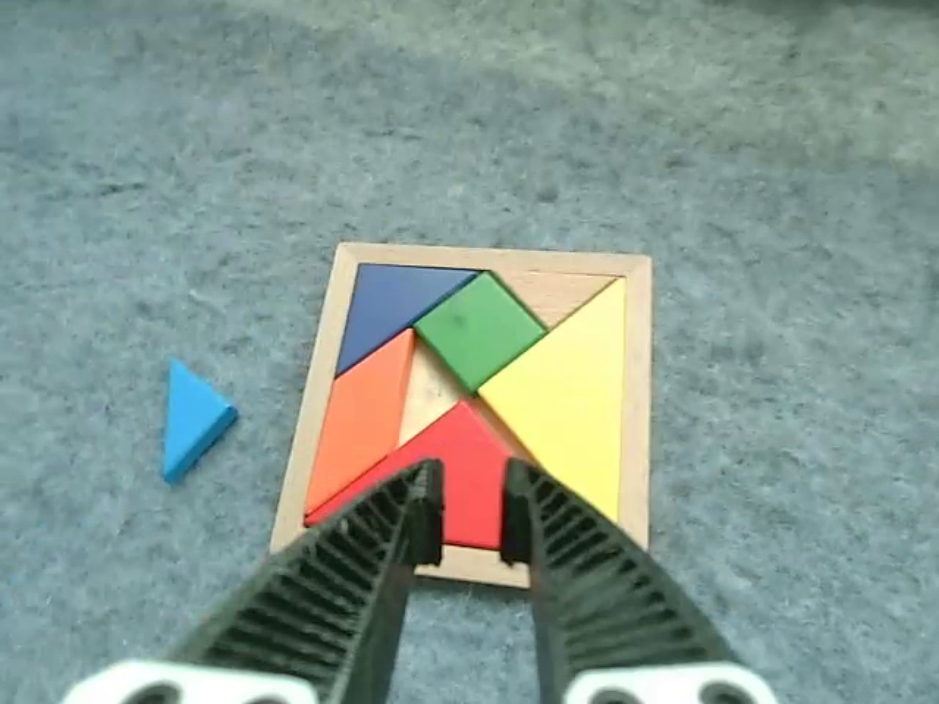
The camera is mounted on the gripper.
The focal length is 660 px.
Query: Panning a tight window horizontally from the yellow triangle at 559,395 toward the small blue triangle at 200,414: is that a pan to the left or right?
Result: left
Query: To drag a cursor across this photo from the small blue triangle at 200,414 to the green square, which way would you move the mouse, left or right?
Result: right
